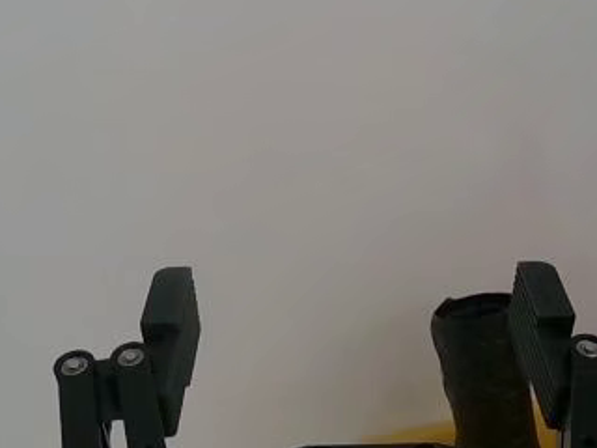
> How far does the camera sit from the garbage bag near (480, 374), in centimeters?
38.4 centimeters.
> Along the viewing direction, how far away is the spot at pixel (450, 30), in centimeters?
43.4 centimeters, roughly.
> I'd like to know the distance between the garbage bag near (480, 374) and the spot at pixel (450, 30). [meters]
0.201 meters or so.
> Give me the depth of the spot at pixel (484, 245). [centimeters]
The spot at pixel (484, 245) sits about 45.3 centimeters away.
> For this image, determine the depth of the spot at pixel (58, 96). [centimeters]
Its depth is about 40.4 centimeters.
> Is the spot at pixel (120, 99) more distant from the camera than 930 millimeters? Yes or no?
No
